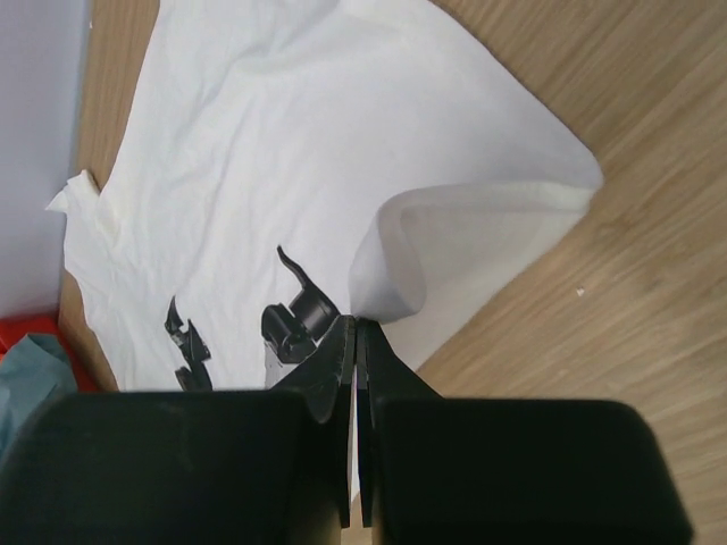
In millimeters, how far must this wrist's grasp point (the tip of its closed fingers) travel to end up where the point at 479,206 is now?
88

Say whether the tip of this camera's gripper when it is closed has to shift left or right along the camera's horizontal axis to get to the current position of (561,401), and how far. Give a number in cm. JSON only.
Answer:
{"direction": "right", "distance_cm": 1.8}

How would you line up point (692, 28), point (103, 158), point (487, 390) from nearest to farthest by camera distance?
point (692, 28), point (487, 390), point (103, 158)

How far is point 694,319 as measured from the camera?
206 millimetres

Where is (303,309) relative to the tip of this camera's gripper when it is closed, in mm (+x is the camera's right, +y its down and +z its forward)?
(-48, 13, 216)

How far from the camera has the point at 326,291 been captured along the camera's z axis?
0.34 metres

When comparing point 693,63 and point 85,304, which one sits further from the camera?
point 85,304

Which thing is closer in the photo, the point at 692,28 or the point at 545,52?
the point at 692,28

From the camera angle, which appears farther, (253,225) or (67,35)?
(67,35)

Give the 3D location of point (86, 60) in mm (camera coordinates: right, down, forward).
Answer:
(-284, -216, 449)

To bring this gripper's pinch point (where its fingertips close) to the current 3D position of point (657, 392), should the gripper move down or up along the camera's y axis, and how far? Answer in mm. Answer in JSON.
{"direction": "down", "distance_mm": 44}

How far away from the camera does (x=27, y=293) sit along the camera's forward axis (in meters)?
0.68

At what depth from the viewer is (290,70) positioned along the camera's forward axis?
0.978 ft

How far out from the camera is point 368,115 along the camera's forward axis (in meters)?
0.27

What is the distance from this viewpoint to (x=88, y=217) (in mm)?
546

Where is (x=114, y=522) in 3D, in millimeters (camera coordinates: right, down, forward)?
(-16, 16, 29)

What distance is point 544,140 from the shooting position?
220mm

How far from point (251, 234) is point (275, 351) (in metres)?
0.11

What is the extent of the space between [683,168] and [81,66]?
0.54 metres

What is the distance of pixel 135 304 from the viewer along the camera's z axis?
54.8 centimetres

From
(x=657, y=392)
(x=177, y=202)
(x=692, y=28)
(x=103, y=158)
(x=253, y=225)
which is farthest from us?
(x=103, y=158)

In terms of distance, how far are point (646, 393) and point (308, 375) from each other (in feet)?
0.70

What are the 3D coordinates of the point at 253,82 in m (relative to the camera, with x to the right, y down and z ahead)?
(-0.081, -0.138, 0.321)

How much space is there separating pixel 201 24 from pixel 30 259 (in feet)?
1.63

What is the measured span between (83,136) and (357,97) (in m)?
0.39

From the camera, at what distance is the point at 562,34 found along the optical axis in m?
0.20

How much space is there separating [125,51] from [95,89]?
76mm
